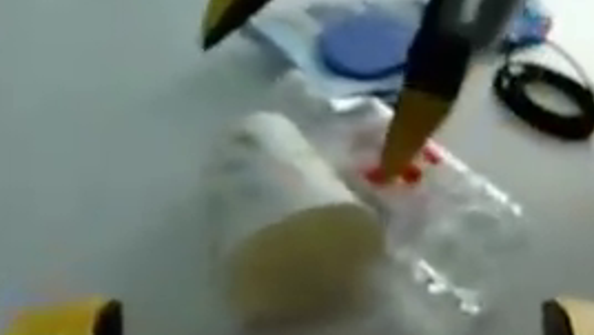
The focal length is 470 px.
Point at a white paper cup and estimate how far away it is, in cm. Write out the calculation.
Location: (298, 240)
Opposite edges: (227, 276), (336, 178)
Size in the image = √((336 - 227)² + (276 - 178)²) = 147 px
Real size ≈ 5.9 cm
Distance = focal length × real size / size in the image = 470 × 5.9 / 147 = 18.9 cm
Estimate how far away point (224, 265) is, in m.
0.18
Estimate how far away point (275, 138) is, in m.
0.22
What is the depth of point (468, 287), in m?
0.22
